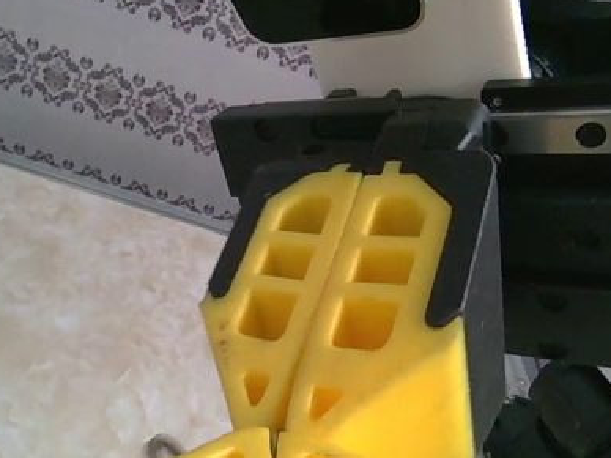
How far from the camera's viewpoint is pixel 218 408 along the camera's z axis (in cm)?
49.7

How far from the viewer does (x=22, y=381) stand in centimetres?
44.9

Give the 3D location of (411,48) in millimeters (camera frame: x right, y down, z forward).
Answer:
(25, -43, 149)

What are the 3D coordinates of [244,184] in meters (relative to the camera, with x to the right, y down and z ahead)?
(-0.017, -0.012, 0.170)

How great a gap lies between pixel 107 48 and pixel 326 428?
2.126 feet

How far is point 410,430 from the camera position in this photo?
0.337 feet

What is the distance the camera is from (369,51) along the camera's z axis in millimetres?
153

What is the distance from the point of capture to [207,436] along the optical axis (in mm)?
471

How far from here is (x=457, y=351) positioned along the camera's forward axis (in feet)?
0.329

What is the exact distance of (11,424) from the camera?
1.377 ft

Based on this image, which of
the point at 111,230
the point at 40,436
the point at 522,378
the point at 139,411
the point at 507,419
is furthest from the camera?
the point at 522,378

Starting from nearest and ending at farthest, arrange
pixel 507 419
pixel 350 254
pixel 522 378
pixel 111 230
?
pixel 350 254
pixel 507 419
pixel 111 230
pixel 522 378

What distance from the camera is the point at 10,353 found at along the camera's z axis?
1.520 ft

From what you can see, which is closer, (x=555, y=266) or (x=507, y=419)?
(x=555, y=266)

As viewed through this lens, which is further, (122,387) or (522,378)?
(522,378)

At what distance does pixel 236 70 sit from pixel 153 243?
20.9 cm

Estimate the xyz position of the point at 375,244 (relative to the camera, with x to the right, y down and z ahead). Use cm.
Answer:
(1.3, 0.3, 11.6)

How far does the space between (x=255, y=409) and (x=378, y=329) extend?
2.6cm

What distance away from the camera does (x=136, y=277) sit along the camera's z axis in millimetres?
580

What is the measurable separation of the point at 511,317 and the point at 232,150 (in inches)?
3.27

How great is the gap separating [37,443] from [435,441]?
1.278ft

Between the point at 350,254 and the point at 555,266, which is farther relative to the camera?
the point at 555,266

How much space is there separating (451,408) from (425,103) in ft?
0.227
